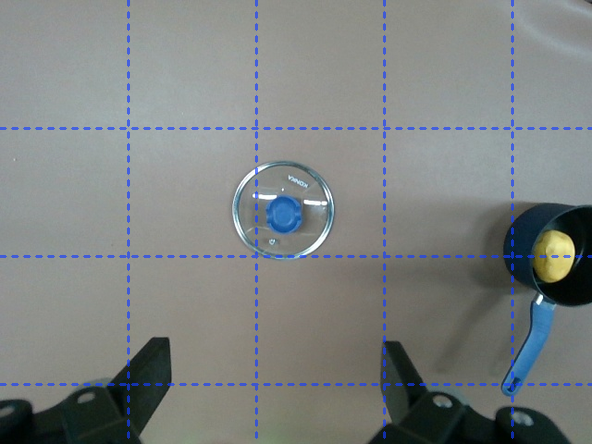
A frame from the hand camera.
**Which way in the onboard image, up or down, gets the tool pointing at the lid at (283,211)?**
up

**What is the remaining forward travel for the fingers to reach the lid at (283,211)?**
16.1 inches

